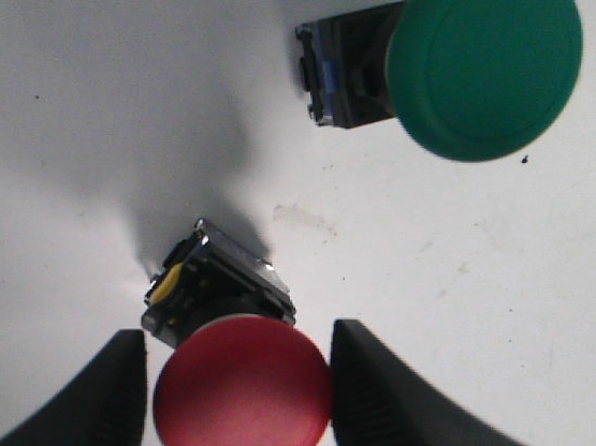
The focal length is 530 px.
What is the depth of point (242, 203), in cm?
18.9
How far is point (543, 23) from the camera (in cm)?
10.8
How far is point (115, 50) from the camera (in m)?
0.168
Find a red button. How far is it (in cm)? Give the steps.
Location: (244, 389)
Edge pixels: (154, 400), (331, 400)
Size in the image = 331 - 154 = 177 px
Actual size ≈ 3.7 cm
Distance from the camera = focal length * actual size / size in the image = 530 * 3.7 / 177 = 11.1 cm
